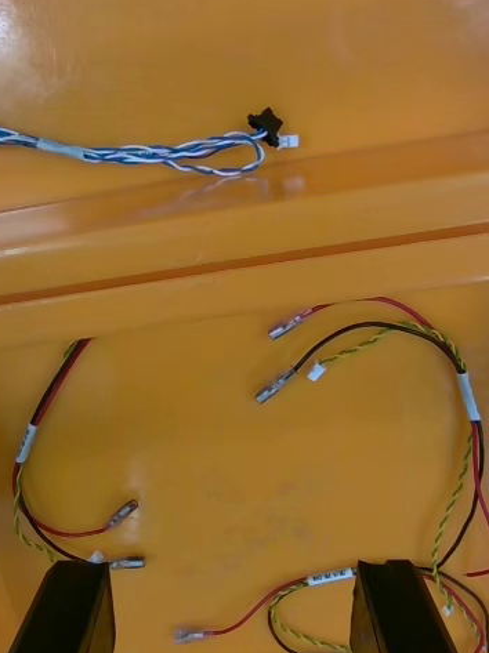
### Depth order question: does the spot at pixel 292,203 come after the spot at pixel 427,73 going away from the camera?
(A) Yes (B) No
B

### Quick one: depth of the spot at pixel 109,104?
(A) 104 millimeters (B) 788 millimeters (C) 401 millimeters (D) 204 millimeters
D

### distance from camera to the spot at pixel 64,176?
(A) 214 millimeters (B) 57 millimeters (C) 110 millimeters
A

### Give an estimate of the distance between the spot at pixel 64,176 and the spot at pixel 292,203.
(A) 155 millimeters (B) 106 millimeters
B

### The spot at pixel 191,562 further away than the spot at pixel 35,229?
(A) Yes (B) No
A

### Please tell me the depth of the spot at pixel 444,109 as seen from the camera.
(A) 204 millimeters (B) 305 millimeters
A

